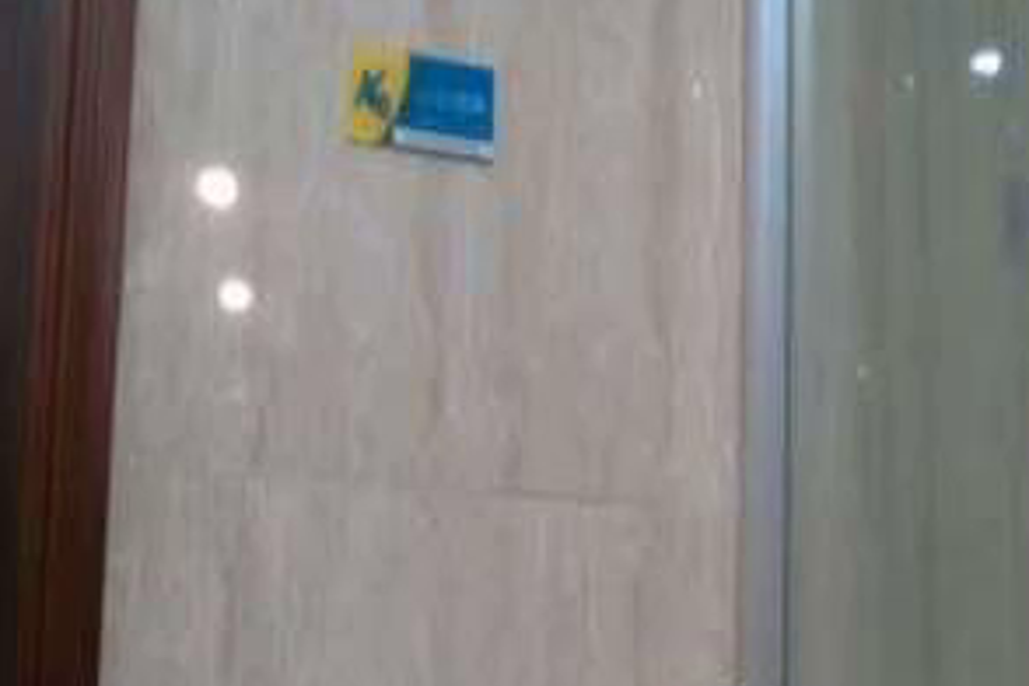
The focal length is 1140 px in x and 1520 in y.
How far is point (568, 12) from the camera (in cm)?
96.8
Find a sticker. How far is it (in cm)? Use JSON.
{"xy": [418, 103], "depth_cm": 92.3}
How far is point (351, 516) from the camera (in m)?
0.882
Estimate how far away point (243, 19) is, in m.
0.888
